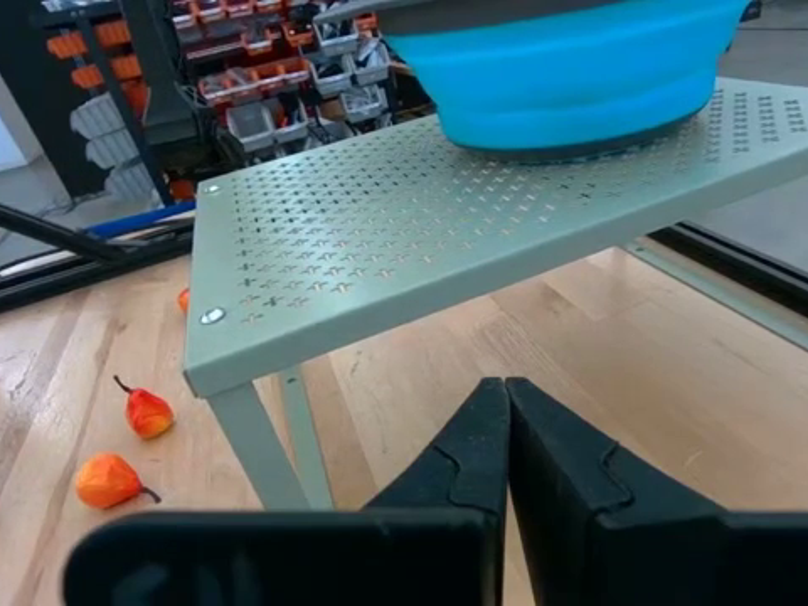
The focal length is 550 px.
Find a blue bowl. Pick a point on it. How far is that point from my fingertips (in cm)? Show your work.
Where the fingertips would meet: pixel (501, 398), depth ~ 10.9 cm
Blue bowl: pixel (568, 81), depth ~ 22.1 cm
Forward = object depth - fingertip depth = 22.1 - 10.9 = 11.2 cm
Right of the fingertips ~ 3.8 cm
Down from the fingertips ~ -11.0 cm
Distance = sqrt(forward**2 + right**2 + down**2) = sqrt(11.2**2 + 3.8**2 + (-11.0)**2) = 16.2 cm
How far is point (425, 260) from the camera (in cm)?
19.8
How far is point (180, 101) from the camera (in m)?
0.61
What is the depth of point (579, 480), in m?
0.06
